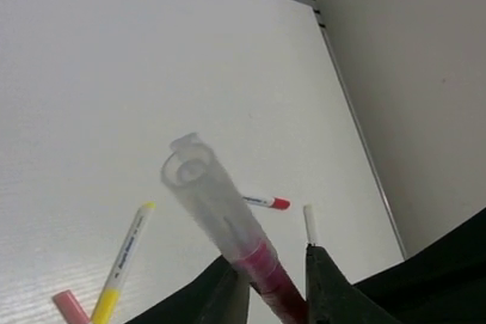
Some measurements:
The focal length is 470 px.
Query: Moving the yellow-capped pen at [111, 292] the greatest distance sideways to touch a side border, which border, right or left, would it touch?
A) left B) right
Result: B
Query: Imagine wiping the image blank with a sideways stroke beginning at the right border. Does the yellow-capped pen at [111, 292] vanish ahead of the centre point?
A) no B) yes
Result: A
